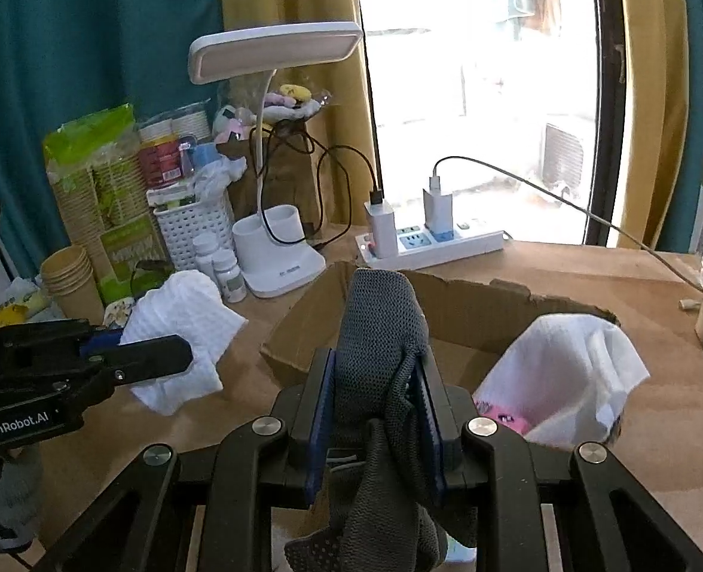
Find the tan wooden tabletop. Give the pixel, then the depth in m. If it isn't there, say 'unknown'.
(646, 437), 0.201 meters

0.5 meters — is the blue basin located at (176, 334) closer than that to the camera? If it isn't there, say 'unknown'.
unknown

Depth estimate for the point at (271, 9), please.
About 0.449 meters.

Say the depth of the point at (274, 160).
It's about 0.483 meters away.

